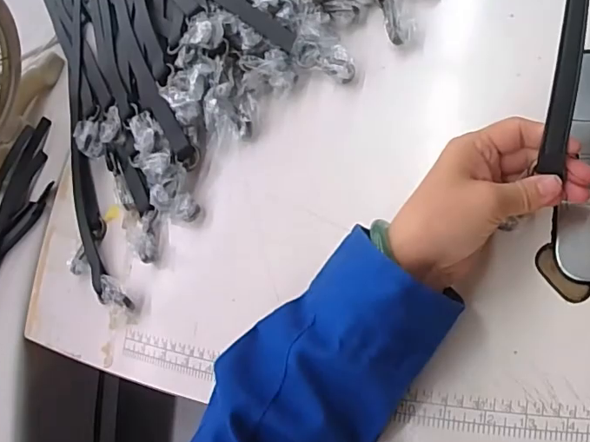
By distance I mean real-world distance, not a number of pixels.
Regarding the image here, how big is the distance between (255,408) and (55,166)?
41.6 centimetres

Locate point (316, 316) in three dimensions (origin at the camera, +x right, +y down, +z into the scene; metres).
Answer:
(0.011, 0.054, 0.302)

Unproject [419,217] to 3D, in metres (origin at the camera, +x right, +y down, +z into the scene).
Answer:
(0.067, -0.002, 0.282)

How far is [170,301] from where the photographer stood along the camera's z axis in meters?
0.43

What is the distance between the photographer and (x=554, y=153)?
0.911 ft

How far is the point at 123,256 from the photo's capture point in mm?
475

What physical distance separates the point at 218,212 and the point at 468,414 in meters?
0.25

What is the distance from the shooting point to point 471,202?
0.27 meters

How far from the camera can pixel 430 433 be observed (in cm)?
30.4

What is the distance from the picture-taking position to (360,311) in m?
0.28

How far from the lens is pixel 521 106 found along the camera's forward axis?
351mm

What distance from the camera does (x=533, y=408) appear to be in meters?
0.28

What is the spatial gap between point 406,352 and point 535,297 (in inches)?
3.65

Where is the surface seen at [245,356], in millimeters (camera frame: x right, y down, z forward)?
(-33, 78, 311)

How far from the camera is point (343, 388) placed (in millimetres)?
288
